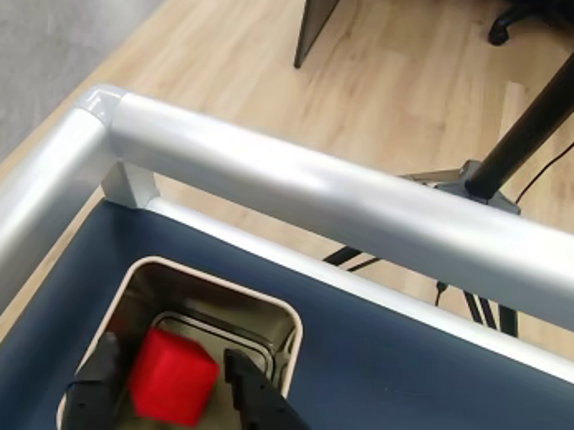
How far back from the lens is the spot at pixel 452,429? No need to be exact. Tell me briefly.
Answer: Roughly 238mm.
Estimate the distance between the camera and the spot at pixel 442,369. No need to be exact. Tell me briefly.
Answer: Looks like 246mm.
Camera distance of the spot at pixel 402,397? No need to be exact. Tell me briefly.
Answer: 238mm, roughly.
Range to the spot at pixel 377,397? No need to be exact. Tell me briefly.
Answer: Around 235mm.
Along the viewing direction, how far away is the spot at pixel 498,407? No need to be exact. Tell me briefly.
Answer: Somewhere near 246mm.
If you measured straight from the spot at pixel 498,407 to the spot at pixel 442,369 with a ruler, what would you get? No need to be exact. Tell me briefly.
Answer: 32mm or so.
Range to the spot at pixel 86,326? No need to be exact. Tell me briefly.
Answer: 224mm from the camera.
